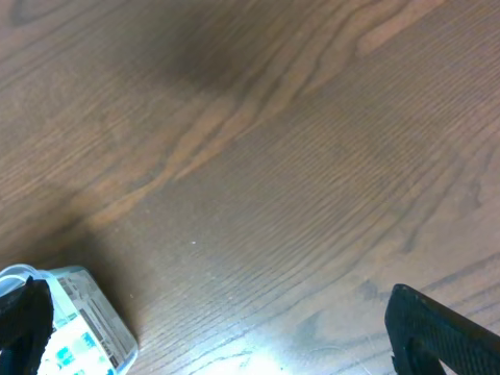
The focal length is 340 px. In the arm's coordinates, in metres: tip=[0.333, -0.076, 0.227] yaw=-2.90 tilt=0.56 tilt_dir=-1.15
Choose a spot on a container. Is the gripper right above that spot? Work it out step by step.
Container: pixel (93, 347)
Going straight down, the gripper lands at: (247, 251)
Error right in the image ≈ -0.124 m
Error up in the image ≈ -0.076 m
Image right, in the arm's axes = (cos(yaw), sin(yaw)) = (cos(-2.90), sin(-2.90)) = (-0.971, -0.239)
Image up, in the arm's axes = (-sin(yaw), cos(yaw)) = (0.239, -0.971)
Move = error right × image right + error up × image up = -0.124 × (-0.971, -0.239) + (-0.076) × (0.239, -0.971) = (0.102, 0.103) m
Target = tip + move = (0.333, -0.076) + (0.102, 0.103) = (0.435, 0.027) m
Distance to move = √(0.102² + 0.103²) = 0.145 m
Lined up (within 0.02 m)? 0.145 ≥ 0.02, so no
